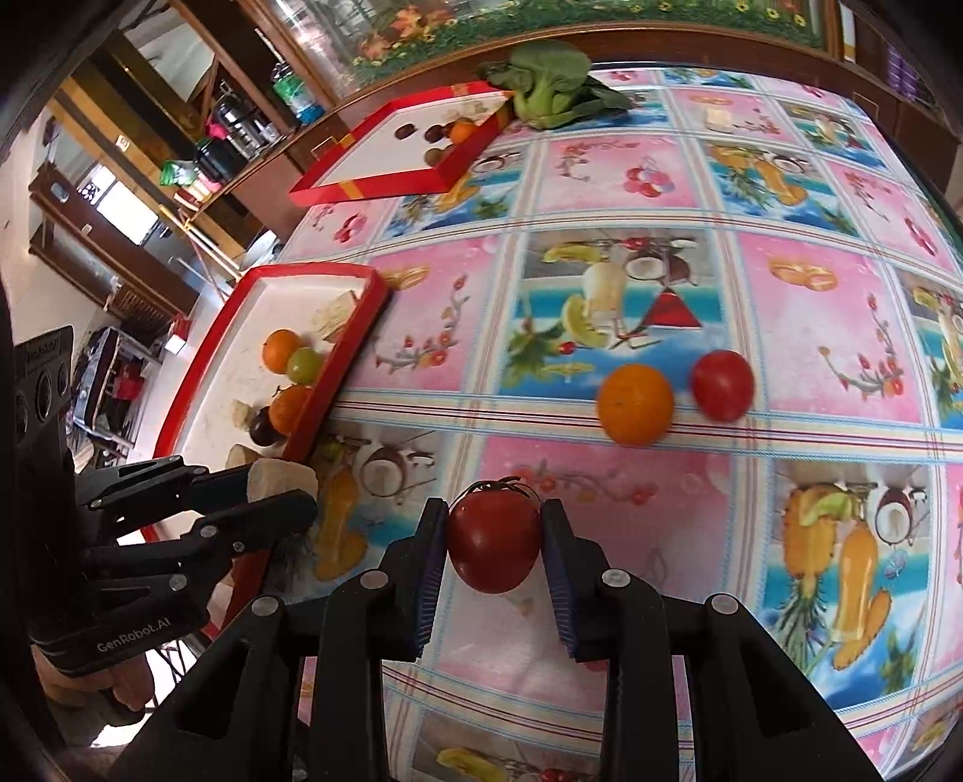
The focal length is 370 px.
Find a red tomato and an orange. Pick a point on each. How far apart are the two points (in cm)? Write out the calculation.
Red tomato: at (723, 384), depth ~ 13.6 cm
Orange: at (633, 403), depth ~ 14.3 cm
Offset in the image plane ~ 4.2 cm
Depth offset = 14.3 - 13.6 = 0.7 cm
Straight-line distance = sqrt(offset in the image plane**2 + depth offset**2) = sqrt(4.2**2 + 0.7**2) = 4.3 cm
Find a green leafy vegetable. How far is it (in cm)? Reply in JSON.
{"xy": [553, 98], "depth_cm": 26.6}
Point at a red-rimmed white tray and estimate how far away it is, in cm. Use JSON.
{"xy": [286, 294], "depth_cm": 31.1}
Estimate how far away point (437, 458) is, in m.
0.197
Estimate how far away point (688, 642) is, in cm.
6.1
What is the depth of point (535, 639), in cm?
14.4
